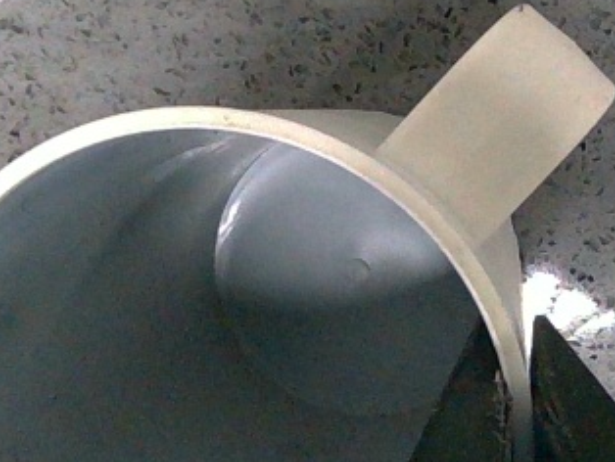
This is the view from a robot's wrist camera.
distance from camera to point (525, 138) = 4 inches
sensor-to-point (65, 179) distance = 4 inches
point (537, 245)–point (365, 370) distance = 2 inches
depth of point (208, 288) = 7 inches
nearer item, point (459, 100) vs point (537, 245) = point (459, 100)
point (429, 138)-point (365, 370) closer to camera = point (429, 138)
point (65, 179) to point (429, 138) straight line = 2 inches
